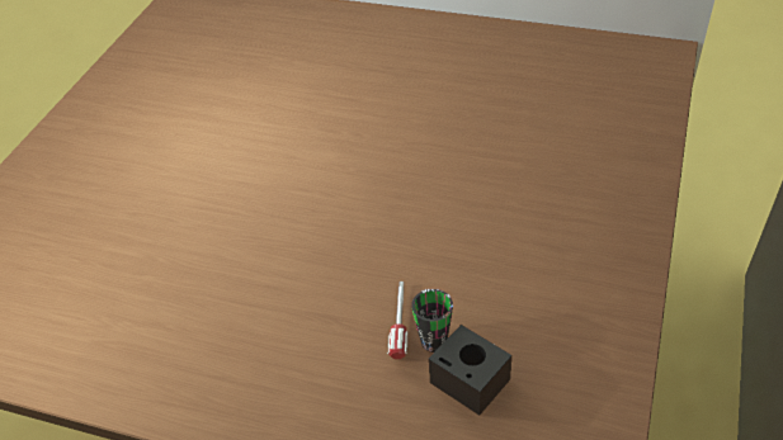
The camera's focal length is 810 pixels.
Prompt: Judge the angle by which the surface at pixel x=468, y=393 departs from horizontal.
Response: ~89°

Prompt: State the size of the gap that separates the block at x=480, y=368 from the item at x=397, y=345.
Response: ~47 mm

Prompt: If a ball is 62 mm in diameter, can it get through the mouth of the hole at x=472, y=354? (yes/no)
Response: no

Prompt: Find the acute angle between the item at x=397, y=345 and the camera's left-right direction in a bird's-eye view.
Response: ~87°

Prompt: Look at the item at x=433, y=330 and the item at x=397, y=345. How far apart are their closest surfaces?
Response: ~16 mm

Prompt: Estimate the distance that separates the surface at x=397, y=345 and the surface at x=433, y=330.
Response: ~58 mm

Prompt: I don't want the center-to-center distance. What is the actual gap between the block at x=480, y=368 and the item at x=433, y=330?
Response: ~12 mm

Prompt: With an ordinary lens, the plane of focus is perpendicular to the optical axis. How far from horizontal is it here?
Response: ~45°

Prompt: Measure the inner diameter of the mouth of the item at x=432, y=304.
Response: ~45 mm

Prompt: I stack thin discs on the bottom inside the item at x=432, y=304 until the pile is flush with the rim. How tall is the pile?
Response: ~75 mm

